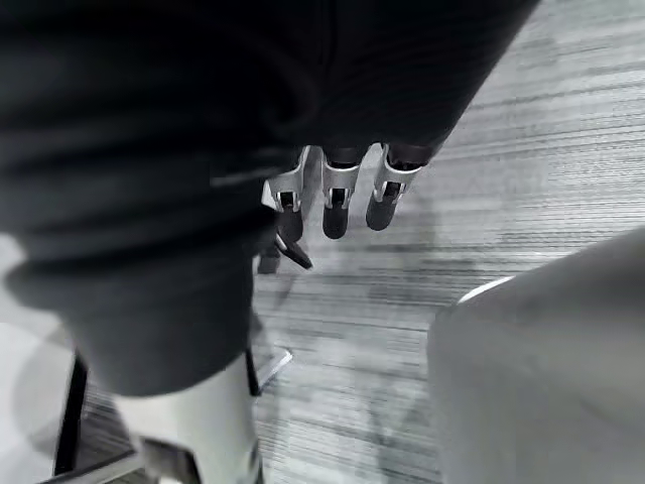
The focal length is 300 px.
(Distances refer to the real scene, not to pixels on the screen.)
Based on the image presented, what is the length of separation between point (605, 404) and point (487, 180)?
1.666 feet

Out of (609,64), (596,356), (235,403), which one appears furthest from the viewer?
(609,64)

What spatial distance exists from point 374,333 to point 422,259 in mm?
165

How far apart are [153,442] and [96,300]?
1.39 inches

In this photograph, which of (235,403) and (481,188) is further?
(481,188)

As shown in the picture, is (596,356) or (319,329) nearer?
(596,356)

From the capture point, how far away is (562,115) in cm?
50.8

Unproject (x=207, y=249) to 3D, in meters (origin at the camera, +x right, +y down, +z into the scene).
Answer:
(-0.019, -0.001, 0.054)

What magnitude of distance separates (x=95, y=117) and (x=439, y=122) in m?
0.060

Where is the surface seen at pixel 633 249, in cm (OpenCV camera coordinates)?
(13.1, -0.2, 12.3)

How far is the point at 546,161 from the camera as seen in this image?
507mm

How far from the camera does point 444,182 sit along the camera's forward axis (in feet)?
1.858

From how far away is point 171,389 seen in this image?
2.40 inches

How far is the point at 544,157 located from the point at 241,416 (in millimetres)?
628

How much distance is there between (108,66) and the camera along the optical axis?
3.5 cm

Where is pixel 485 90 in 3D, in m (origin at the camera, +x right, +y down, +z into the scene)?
(0.319, -0.304, 0.563)

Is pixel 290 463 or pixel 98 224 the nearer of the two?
pixel 98 224

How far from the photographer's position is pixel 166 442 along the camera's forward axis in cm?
6.4

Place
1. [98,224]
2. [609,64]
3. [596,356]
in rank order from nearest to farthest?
[98,224] → [596,356] → [609,64]

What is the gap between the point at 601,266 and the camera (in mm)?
131

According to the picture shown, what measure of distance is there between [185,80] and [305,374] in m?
0.636

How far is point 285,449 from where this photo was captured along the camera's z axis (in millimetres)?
607

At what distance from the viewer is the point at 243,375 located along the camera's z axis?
0.241 ft
